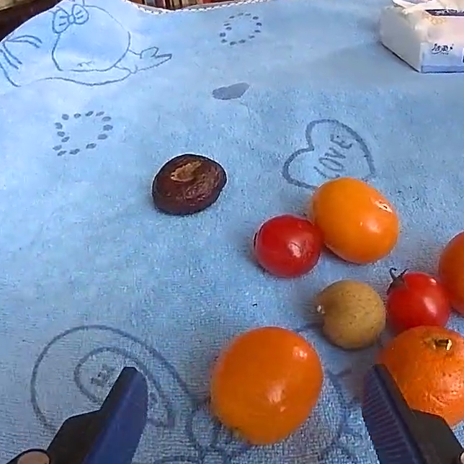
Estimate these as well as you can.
To centre the tissue pack at 448,33 by extending the frame, which side should I extend, right or left?
a: left
b: right
Answer: b
Putting the orange tomato at 268,375 into the spot the tissue pack at 448,33 currently occupies means moving it which way in the image, right or left?
a: left
b: right
Answer: b
